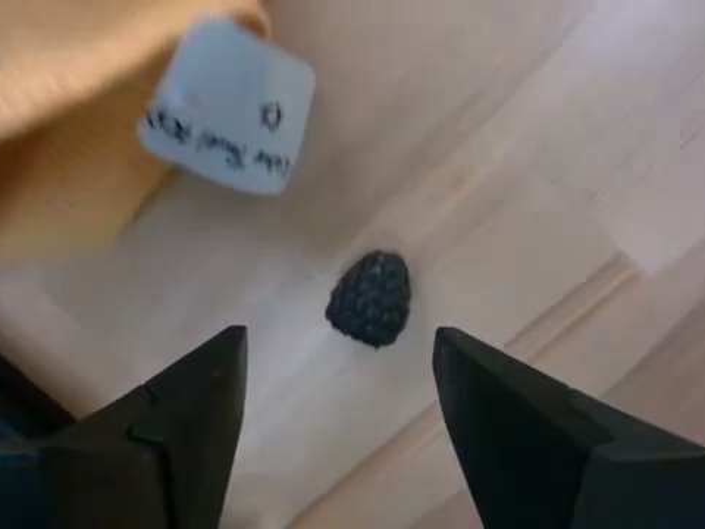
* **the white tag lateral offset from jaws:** 3.0 centimeters left
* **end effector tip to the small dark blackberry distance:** 2.4 centimeters
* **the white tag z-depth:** 11.0 centimeters
